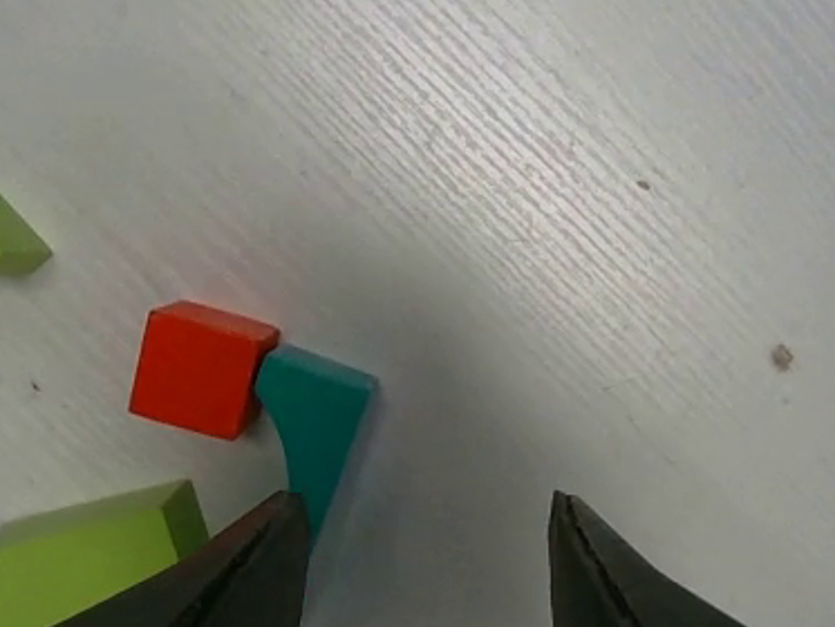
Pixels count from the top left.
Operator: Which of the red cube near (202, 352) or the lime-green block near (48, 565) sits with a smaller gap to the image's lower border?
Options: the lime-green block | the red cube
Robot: the lime-green block
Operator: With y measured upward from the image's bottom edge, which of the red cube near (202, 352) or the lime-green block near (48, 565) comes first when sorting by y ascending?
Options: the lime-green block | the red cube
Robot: the lime-green block
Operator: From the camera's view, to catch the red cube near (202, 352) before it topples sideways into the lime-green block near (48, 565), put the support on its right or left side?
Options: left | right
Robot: left
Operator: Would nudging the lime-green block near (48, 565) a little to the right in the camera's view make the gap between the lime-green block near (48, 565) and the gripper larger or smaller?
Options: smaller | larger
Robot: smaller
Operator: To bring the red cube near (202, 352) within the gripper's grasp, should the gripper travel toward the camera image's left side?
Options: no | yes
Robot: yes
